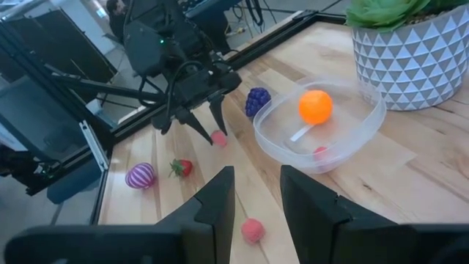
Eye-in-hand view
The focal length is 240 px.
(1) Looking at the picture, what's the actual width of the orange ball @ <315, 100>?
A. 33 mm
B. 50 mm
Solution: B.
(2) Between the small red toy strawberry @ <181, 165> and the orange ball @ <315, 100>, which is at greater depth?
A. the small red toy strawberry
B. the orange ball
Solution: A.
